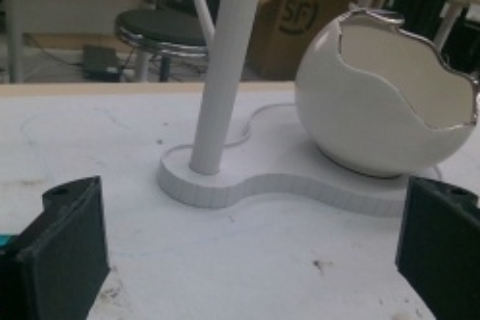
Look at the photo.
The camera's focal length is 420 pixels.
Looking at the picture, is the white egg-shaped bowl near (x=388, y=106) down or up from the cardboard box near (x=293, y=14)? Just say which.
down
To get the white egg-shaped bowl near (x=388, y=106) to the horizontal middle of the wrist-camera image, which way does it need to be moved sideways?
left
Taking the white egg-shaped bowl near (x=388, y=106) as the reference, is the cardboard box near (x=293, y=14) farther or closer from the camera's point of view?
farther
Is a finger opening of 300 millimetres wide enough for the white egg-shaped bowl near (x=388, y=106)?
Yes
